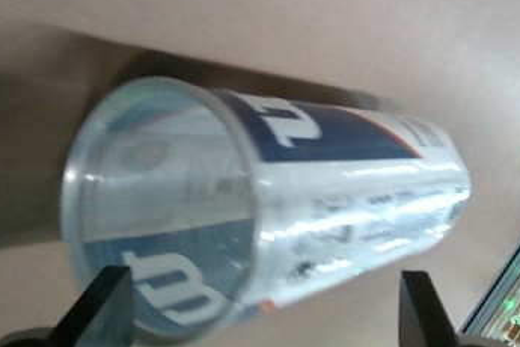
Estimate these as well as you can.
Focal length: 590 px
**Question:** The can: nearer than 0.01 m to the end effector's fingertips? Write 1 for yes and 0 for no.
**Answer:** 0

